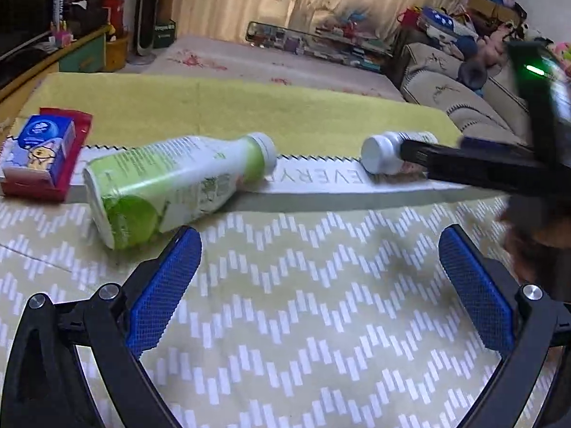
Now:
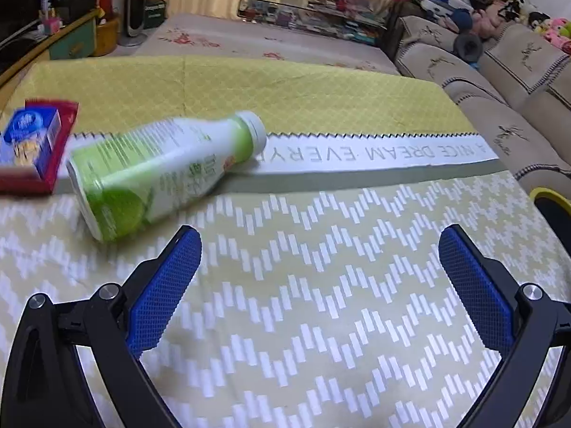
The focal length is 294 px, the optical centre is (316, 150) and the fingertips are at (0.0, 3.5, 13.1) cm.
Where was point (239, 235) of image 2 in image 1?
[249, 250]
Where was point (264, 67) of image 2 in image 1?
[274, 91]
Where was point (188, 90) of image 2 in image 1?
[203, 110]
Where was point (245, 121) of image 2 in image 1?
[257, 141]
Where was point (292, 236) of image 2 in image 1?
[300, 253]
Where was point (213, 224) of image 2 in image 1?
[224, 239]
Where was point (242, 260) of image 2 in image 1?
[251, 274]
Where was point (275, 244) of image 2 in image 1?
[284, 261]
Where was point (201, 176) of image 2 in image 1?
[214, 192]
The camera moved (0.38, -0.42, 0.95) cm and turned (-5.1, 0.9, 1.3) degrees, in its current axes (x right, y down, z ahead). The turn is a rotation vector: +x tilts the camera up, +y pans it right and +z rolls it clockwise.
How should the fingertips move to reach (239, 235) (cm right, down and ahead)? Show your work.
Same point in image 1: (249, 250)
Lens distortion: too large to triangulate
Estimated depth ~ 19.2 cm
Right of the camera ~ -5.3 cm
Down from the camera ~ 5.9 cm
From the fingertips = (right, down, depth) - fingertips = (-5.3, 5.9, 19.2) - (0.0, 3.5, 13.1) = (-5.3, 2.4, 6.1) cm
Between the fingers? no
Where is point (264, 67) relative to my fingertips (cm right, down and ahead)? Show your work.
Same point in image 1: (274, 91)
Lens distortion: small
Without the rotation = (274, 91) rotated by (5.1, -0.9, -1.3) degrees = (267, 64)
Shift in x = 267 - 264 = 3 px, too small to triangulate
Estimated depth ~ 33.9 cm
Right of the camera ~ -6.2 cm
Down from the camera ~ -9.9 cm
From the fingertips = (right, down, depth) - fingertips = (-6.2, -9.9, 33.9) - (0.0, 3.5, 13.1) = (-6.2, -13.4, 20.8) cm
Between the fingers? no
